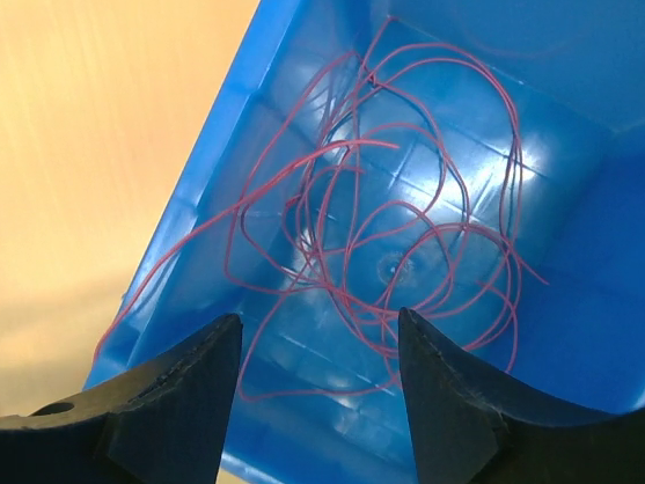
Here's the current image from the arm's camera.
the blue bin at pixel [595, 59] ahead of fingertips along the tool axis (m): 0.085
gripper lateral delta to the blue bin at pixel [595, 59] (m): 0.103 right
